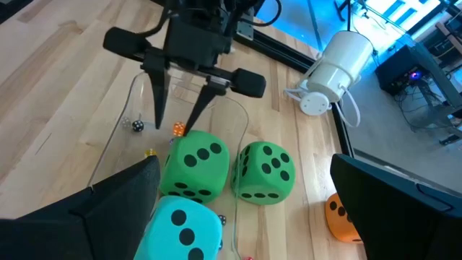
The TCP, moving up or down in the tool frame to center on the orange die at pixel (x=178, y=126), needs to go 5.3 cm down.
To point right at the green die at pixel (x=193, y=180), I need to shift 5.4 cm left and 10.3 cm down.
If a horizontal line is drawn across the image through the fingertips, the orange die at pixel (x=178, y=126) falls above it.
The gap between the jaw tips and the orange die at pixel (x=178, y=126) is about 22.8 cm.
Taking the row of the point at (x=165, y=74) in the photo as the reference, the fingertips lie below it.
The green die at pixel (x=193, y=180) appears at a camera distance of 28.8 cm.
